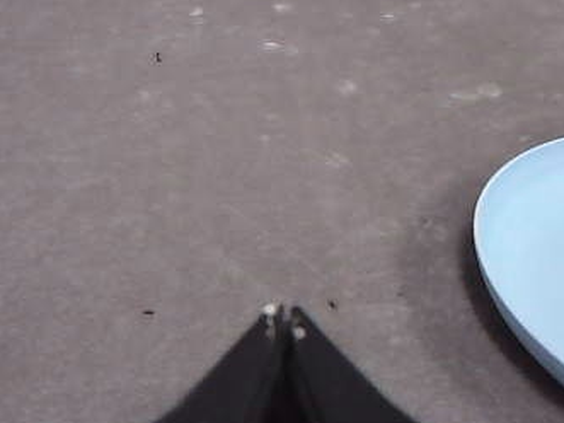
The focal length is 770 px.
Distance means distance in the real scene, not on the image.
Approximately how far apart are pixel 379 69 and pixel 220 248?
8.22 inches

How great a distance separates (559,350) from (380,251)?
0.280 ft

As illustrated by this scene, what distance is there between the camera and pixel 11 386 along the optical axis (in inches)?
10.77

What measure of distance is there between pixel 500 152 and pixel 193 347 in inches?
8.14

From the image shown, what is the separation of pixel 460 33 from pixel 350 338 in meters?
0.319

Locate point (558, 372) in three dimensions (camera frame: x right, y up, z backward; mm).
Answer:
(92, -53, -261)

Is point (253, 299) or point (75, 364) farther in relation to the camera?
point (253, 299)

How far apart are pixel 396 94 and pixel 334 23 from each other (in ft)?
0.390

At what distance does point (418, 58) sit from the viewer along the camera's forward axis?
0.506 metres

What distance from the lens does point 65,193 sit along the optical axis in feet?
1.222

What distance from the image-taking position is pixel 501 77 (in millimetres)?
482

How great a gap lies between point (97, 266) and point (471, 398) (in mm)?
159

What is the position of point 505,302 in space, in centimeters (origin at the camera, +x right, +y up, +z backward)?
(8.0, -3.3, -27.9)

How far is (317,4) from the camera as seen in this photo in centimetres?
59.0

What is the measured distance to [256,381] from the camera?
0.102m

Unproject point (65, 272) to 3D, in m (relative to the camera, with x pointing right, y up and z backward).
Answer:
(-0.090, -0.025, -0.324)

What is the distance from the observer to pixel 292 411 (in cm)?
11.1

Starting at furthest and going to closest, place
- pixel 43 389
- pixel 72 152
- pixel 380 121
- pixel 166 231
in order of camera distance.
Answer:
pixel 380 121
pixel 72 152
pixel 166 231
pixel 43 389

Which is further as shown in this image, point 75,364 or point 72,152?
point 72,152

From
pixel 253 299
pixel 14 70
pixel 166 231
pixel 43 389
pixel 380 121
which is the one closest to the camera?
pixel 43 389

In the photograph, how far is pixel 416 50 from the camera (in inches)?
20.34

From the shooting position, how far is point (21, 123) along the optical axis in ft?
1.408

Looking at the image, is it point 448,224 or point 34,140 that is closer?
point 448,224
